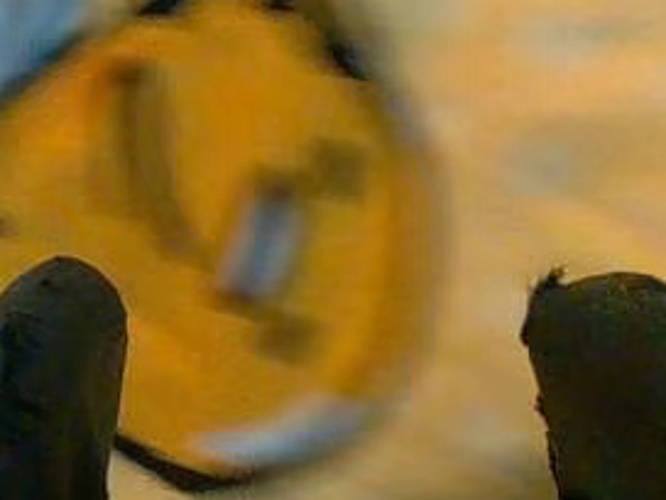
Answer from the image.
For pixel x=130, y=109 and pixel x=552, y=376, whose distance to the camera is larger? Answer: I think pixel x=130, y=109.
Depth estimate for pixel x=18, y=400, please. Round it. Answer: I'd estimate 7 cm.
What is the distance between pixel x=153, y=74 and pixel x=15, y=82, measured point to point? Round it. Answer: Approximately 4 cm.
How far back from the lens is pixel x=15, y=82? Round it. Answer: 26 cm.
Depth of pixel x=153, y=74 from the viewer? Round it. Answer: Its depth is about 24 cm.
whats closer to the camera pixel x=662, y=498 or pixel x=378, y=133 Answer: That would be pixel x=662, y=498.
